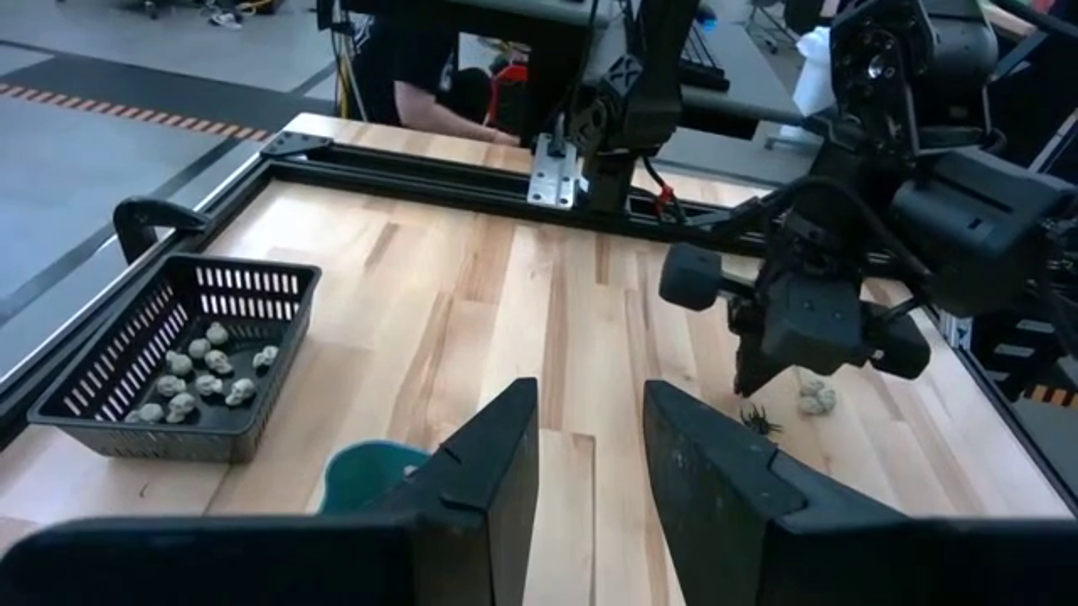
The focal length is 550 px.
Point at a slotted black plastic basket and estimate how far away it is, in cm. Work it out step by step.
Location: (253, 295)
Opposite edges: (131, 457), (216, 258)
Size in the image = sqrt((216 - 131)^2 + (457 - 258)^2) = 216 px
Actual size ≈ 15.0 cm
Depth = focal length * actual size / size in the image = 550 * 15.0 / 216 = 38.2 cm
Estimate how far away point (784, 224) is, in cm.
36.4
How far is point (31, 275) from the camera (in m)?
1.570
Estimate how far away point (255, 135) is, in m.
2.379
